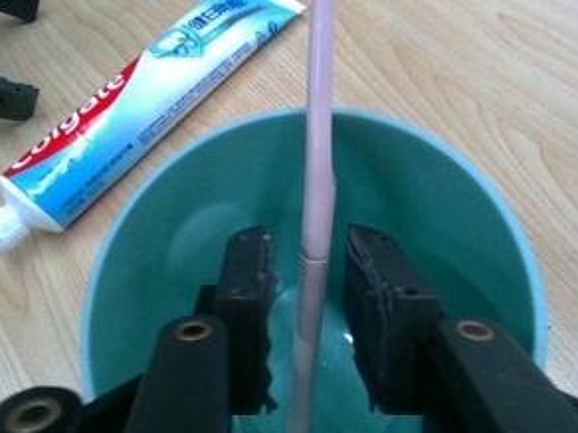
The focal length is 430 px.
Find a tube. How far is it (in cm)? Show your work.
Position in the image: (92, 149)
Edge pixels: (108, 84), (157, 139)
Span in pixels = √((157 − 108)² + (139 − 84)²) = 74 px
Actual span ≈ 3.6 cm
Distance from the camera = focal length × actual span / span in pixels = 430 × 3.6 / 74 = 20.9 cm
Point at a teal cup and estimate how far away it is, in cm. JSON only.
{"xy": [414, 192], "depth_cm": 10.5}
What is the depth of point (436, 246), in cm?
10.8
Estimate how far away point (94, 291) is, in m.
0.090
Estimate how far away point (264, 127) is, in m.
0.102
